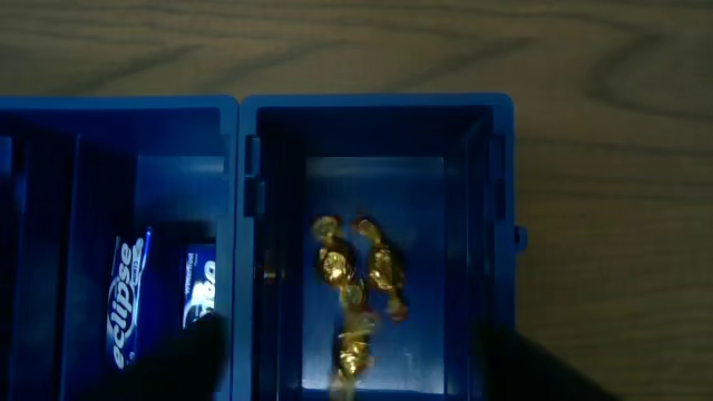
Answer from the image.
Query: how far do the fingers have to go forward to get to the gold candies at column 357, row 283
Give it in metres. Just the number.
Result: 0.080
